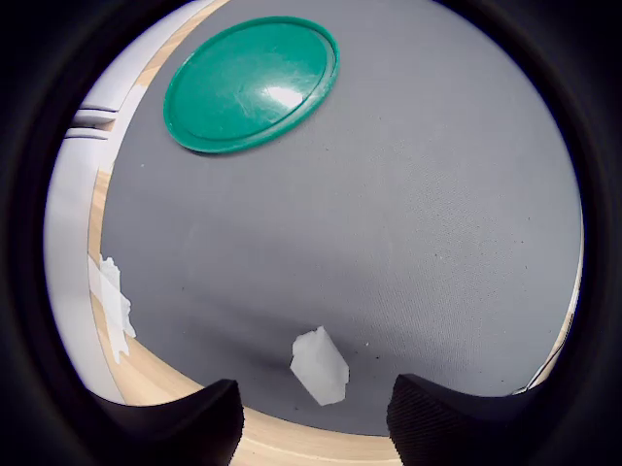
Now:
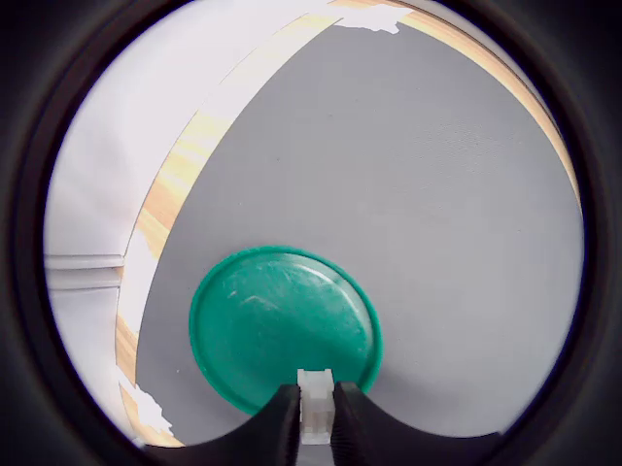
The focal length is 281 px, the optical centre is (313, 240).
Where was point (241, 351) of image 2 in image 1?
[206, 87]
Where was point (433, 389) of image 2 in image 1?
[416, 87]
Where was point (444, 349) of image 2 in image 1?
[398, 52]
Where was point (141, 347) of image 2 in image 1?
[112, 179]
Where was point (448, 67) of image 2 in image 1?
out of view
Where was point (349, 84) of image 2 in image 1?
out of view
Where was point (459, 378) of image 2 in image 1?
[439, 83]
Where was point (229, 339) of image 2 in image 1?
[197, 84]
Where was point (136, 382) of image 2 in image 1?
[101, 254]
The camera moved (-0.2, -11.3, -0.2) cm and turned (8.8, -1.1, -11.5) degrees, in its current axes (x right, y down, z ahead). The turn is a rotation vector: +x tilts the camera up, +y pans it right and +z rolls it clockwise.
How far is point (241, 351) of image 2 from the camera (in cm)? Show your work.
Same point in image 1: (206, 87)
Lens distortion: too large to triangulate
Depth ~ 10.8 cm
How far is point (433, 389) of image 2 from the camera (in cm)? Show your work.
Same point in image 1: (416, 87)
Lens distortion: too large to triangulate
Depth ~ 9.7 cm
